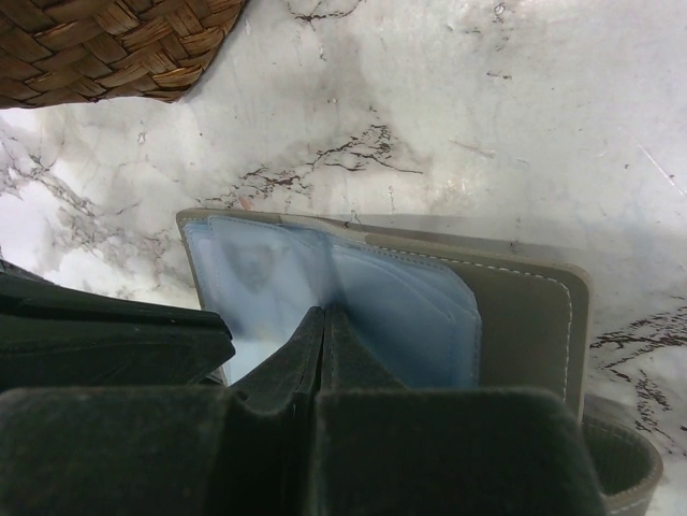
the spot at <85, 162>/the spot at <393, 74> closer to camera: The spot at <393, 74>
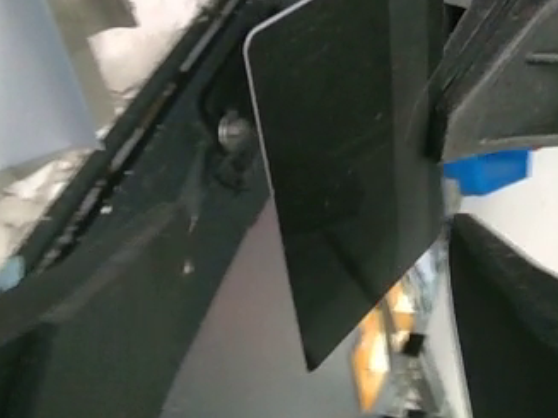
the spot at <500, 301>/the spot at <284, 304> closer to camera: The spot at <500, 301>
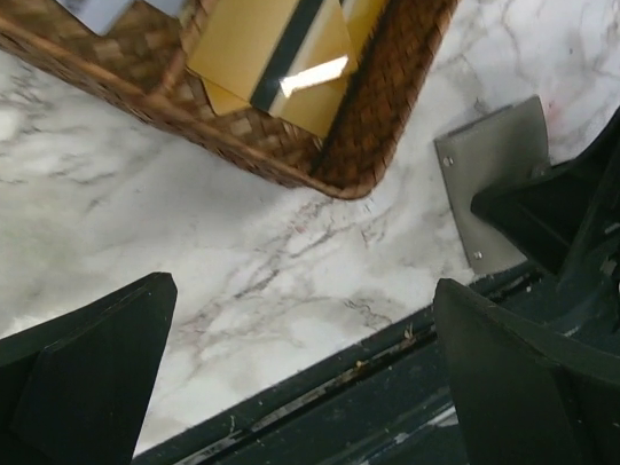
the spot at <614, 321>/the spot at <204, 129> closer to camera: The spot at <204, 129>
